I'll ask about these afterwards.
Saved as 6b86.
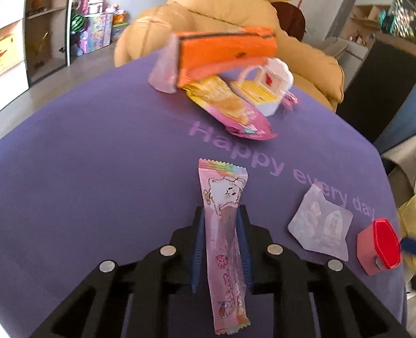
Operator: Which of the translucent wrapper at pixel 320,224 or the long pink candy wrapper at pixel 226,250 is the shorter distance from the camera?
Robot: The long pink candy wrapper
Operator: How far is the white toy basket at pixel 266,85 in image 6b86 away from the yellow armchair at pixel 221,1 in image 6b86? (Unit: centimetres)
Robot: 76.2 centimetres
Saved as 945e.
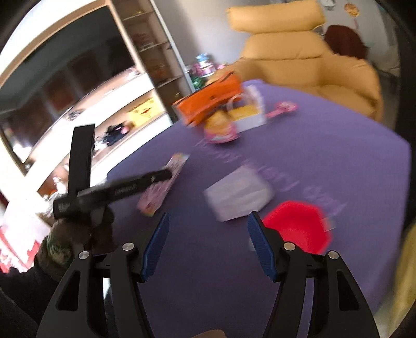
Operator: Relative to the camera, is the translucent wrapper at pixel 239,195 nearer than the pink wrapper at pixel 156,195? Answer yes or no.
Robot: Yes
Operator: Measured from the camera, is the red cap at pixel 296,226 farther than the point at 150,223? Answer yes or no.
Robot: No
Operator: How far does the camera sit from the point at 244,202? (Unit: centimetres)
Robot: 20.4 centimetres
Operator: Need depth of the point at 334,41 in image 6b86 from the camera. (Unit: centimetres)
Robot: 212.3 centimetres
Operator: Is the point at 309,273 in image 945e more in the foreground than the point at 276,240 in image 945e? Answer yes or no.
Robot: Yes
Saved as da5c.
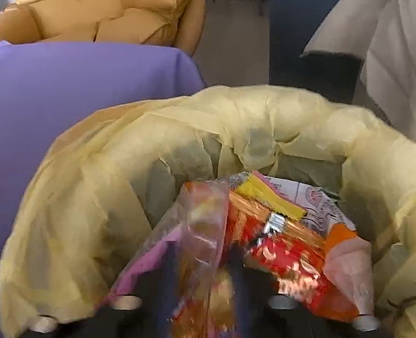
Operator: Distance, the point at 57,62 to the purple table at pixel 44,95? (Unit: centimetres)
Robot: 9.8 centimetres
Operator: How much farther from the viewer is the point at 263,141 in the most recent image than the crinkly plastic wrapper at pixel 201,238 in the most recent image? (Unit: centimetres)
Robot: 7.8 centimetres
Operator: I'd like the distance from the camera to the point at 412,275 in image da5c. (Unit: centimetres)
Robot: 10.5 centimetres
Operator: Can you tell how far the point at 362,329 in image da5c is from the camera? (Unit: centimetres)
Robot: 6.0 centimetres
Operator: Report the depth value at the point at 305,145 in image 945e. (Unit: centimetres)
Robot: 23.4 centimetres
